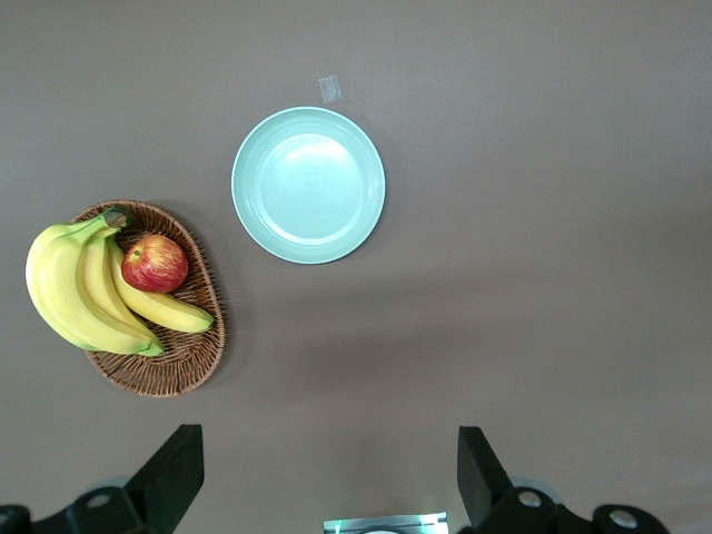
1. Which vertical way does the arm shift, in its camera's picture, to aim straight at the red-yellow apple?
Up.
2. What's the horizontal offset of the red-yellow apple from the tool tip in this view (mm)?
241 millimetres left.
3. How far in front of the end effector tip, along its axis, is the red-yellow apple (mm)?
363 millimetres.
